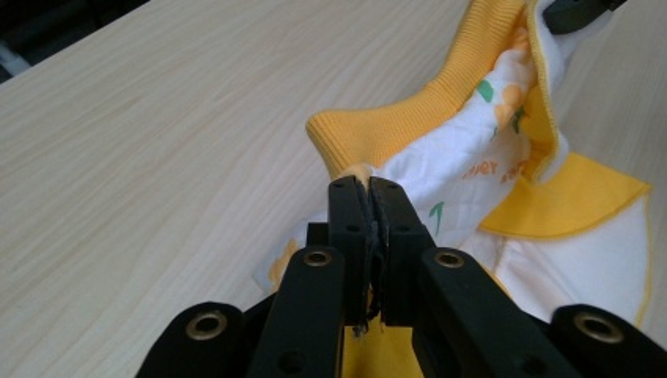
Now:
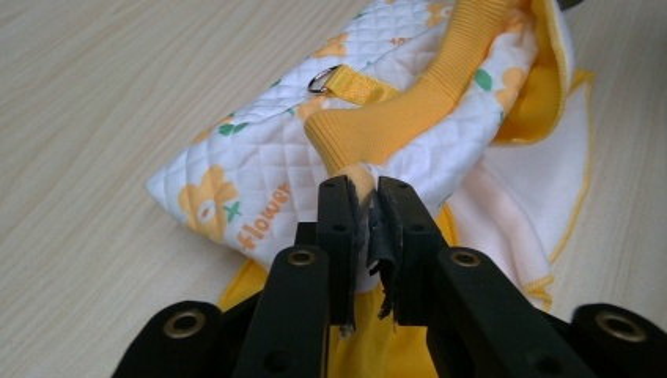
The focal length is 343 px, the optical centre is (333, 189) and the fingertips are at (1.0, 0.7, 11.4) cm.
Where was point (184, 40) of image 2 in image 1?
[274, 129]
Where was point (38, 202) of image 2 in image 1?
[159, 276]
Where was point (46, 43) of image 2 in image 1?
[161, 126]
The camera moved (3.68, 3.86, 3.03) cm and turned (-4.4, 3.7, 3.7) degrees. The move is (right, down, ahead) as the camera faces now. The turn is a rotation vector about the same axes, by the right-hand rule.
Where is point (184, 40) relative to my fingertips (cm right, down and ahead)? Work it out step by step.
Same point in image 1: (274, 129)
Lens distortion: small
Without the rotation = (274, 129) rotated by (4.4, -3.7, -3.7) degrees = (245, 105)
Disparity in y = 105 - 40 = 65 px
Pixels from centre = 105 - 189 = -84 px
Depth = (focal length × move down - pixels from centre × move ahead) / disparity = (343 × 3.86 - (-84) × 3.03) / 65 = (1323.98 - (-254.52)) / 65 = 1578.5 / 65 = 24.3 cm
Right of the camera ≈ -10.7 cm
Down from the camera ≈ -10.7 cm
From the fingertips = (right, down, depth) - fingertips = (-10.7, -10.7, 24.3) - (1.0, 0.7, 11.4) = (-11.7, -11.4, 12.9) cm
Is that point where the fingertips would close? no
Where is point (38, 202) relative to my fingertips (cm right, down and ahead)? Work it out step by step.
Same point in image 1: (159, 276)
Lens distortion: small
Without the rotation = (159, 276) rotated by (4.4, -3.7, -3.7) degrees = (139, 263)
Disparity in x = 139 - 38 = 101 px
Pixels from centre = 139 - 333 = -194 px
Depth = (focal length × move right - pixels from centre × move ahead) / disparity = (343 × 3.68 - (-194) × 3.03) / 101 = (1262.24 - (-587.82)) / 101 = 1850.06 / 101 = 18.3 cm
Right of the camera ≈ -16.0 cm
Down from the camera ≈ 0.7 cm
From the fingertips = (right, down, depth) - fingertips = (-16.0, 0.7, 18.3) - (1.0, 0.7, 11.4) = (-17.0, 0.0, 6.9) cm
Is that point where the fingertips would close? no
